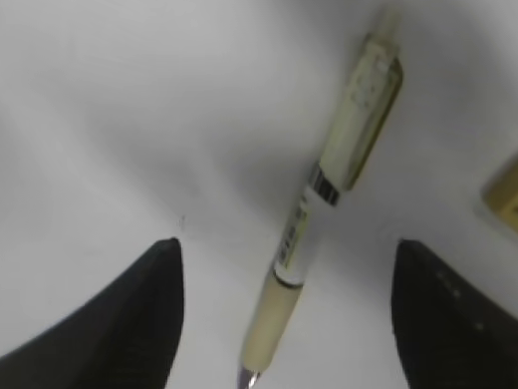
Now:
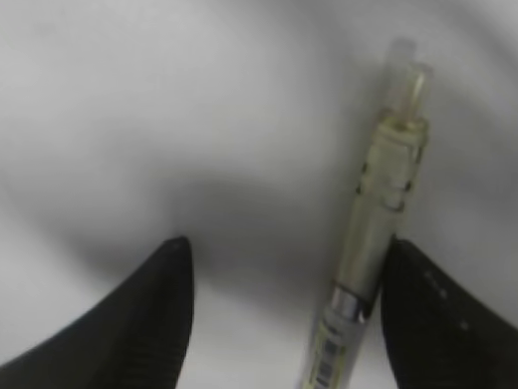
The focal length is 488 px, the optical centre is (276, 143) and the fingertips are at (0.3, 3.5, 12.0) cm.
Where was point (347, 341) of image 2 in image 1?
[309, 209]
